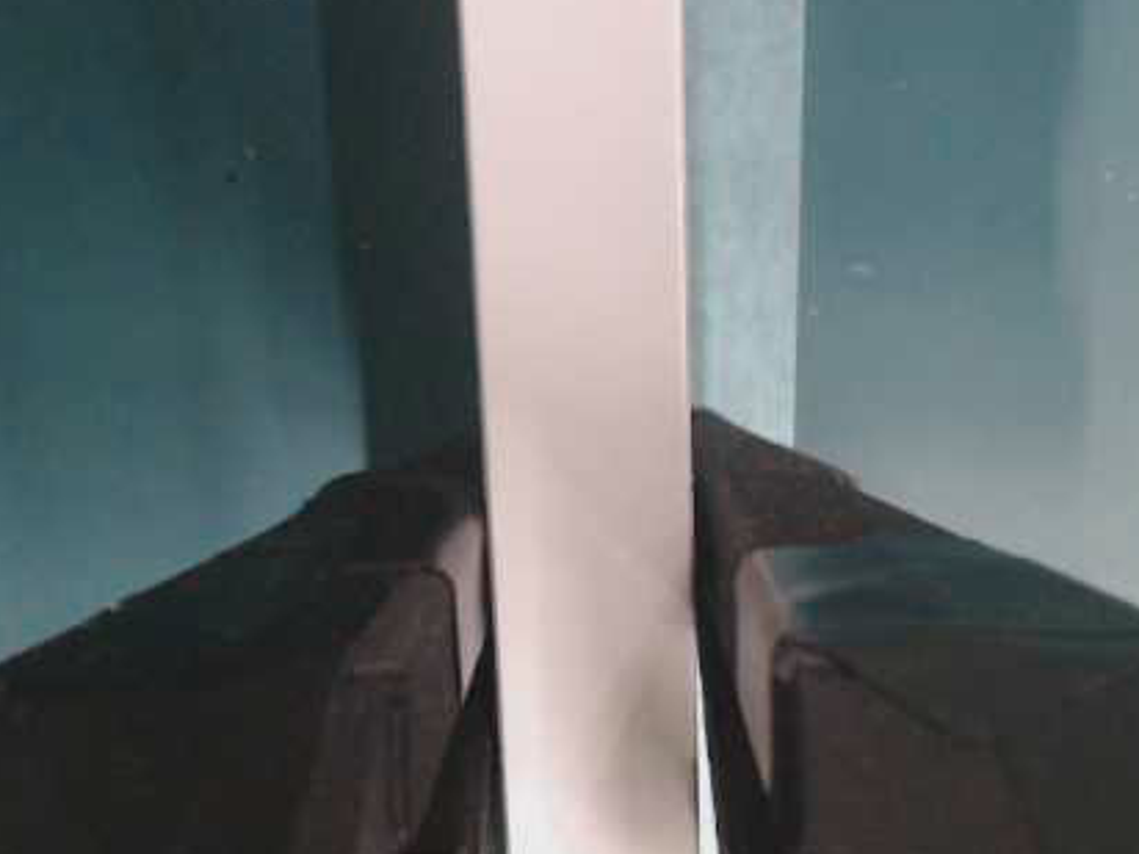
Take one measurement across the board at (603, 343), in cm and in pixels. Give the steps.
True size ≈ 1.5 cm
Endpoints: (477, 349), (687, 340)
Size in the image = √((687 - 477)² + (349 - 340)²) = 210 px
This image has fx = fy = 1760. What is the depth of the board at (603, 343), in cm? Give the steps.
Distance from the camera = focal length × true size / size in the image = 1760 × 1.5 / 210 = 12.6 cm
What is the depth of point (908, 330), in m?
0.154
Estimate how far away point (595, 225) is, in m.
0.121
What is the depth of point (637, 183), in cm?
12.1
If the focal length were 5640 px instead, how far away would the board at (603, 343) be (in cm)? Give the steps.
Distance from the camera = focal length × true size / size in the image = 5640 × 1.5 / 210 = 40.3 cm
